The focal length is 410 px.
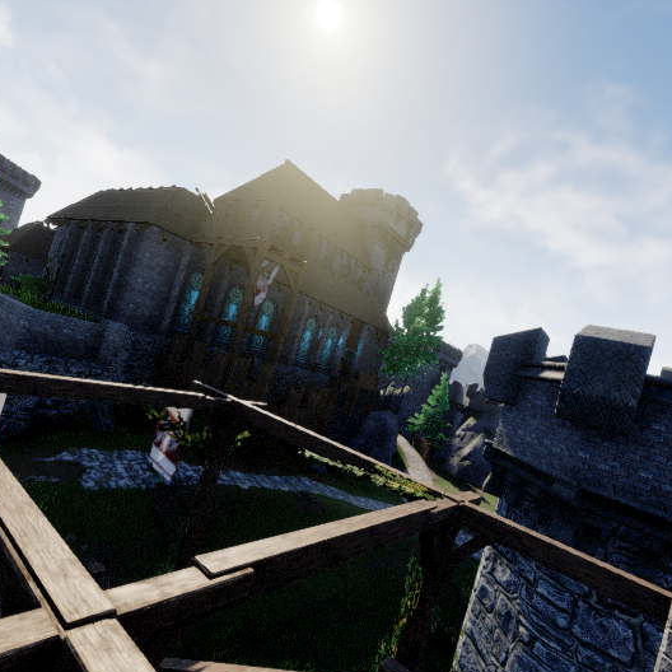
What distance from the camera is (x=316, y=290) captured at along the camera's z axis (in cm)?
3431

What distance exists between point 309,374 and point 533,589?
27.3 meters

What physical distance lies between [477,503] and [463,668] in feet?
21.4

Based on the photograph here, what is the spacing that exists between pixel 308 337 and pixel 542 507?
26.9 metres

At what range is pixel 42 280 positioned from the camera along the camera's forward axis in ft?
106

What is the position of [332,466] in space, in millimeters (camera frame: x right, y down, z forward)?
(-192, 10443, 32054)

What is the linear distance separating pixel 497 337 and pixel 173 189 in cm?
2273

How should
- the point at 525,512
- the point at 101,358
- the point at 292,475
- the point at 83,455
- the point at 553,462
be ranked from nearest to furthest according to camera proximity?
the point at 553,462 < the point at 525,512 < the point at 83,455 < the point at 101,358 < the point at 292,475

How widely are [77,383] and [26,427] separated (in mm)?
14499

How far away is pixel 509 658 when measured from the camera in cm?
890

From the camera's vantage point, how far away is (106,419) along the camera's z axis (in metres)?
20.2

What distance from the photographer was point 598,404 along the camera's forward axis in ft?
25.9

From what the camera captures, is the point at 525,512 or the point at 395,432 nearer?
the point at 525,512

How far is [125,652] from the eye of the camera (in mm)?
2005

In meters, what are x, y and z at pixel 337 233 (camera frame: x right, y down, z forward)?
(0.29, -9.89, 40.19)

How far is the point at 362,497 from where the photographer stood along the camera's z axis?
28.5 meters

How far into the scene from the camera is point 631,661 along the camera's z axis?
7.35m

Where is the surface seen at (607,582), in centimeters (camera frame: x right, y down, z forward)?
(365, 331, 513)

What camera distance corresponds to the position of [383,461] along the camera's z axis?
38.7 metres

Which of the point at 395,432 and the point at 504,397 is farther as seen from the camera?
the point at 395,432

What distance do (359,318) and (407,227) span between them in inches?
605

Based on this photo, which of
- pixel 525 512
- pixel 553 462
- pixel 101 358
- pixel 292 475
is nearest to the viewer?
pixel 553 462

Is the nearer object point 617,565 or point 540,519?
point 617,565
